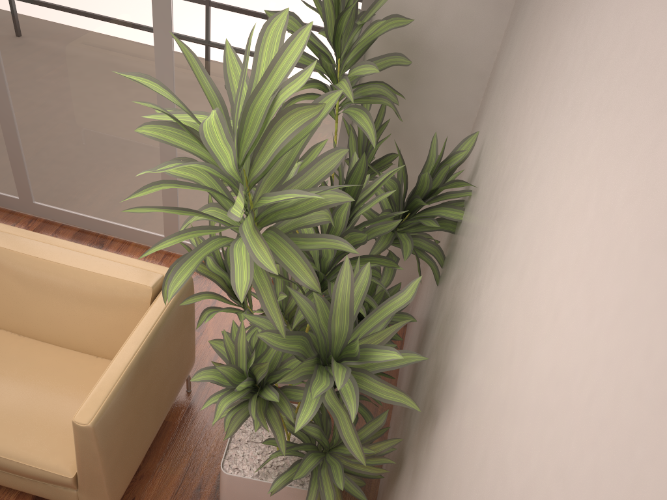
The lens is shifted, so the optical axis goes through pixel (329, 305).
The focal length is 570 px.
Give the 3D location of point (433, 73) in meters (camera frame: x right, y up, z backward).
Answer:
(0.50, 1.11, -2.75)

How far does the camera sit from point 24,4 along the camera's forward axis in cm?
296

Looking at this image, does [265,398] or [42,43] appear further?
[42,43]

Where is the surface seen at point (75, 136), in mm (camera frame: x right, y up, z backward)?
(-1509, 1007, -3415)

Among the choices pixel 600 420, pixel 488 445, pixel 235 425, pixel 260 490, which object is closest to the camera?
pixel 600 420

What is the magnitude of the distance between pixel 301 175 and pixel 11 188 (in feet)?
9.94

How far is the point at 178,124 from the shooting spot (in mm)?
1472

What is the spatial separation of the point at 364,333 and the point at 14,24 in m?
2.73

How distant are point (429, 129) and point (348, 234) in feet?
3.96

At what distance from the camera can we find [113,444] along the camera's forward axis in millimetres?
2137

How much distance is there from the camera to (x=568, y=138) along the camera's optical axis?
109cm

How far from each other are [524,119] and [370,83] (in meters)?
0.87

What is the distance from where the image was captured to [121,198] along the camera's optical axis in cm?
364

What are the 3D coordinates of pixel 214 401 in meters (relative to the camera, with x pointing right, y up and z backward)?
(-0.38, -0.32, -1.93)

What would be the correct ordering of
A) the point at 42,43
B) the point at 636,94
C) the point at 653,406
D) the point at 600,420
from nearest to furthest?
the point at 653,406
the point at 600,420
the point at 636,94
the point at 42,43

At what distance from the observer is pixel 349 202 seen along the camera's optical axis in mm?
1884

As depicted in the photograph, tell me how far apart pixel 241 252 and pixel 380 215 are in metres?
0.88

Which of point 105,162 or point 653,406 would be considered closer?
point 653,406

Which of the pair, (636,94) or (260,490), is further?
(260,490)

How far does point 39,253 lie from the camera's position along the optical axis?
2427 mm

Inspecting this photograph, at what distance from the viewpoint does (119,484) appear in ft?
7.59

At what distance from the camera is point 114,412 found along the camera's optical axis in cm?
206

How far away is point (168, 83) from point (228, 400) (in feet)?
6.49
